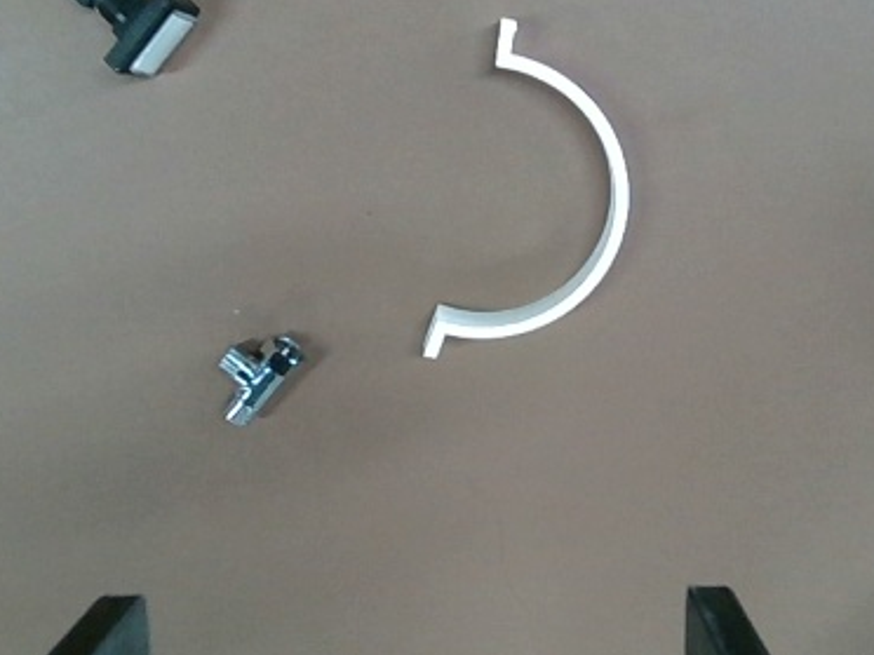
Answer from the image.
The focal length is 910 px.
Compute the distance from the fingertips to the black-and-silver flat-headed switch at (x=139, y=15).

Around 401 mm

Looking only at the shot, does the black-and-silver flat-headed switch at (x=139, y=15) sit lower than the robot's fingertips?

No

